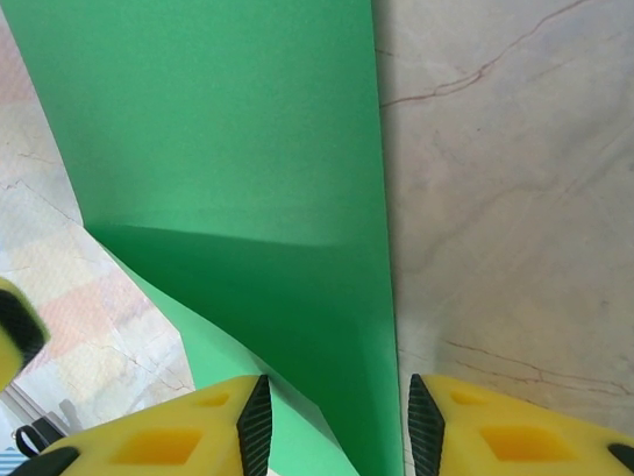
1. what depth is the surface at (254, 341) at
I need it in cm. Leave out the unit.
13.3
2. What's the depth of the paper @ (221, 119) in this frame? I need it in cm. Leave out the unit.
10.2
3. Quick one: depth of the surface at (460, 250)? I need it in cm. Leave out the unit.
8.1
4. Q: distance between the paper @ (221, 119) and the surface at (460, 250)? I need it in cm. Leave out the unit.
5.9
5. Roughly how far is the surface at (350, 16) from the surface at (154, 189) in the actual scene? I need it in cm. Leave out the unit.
8.2
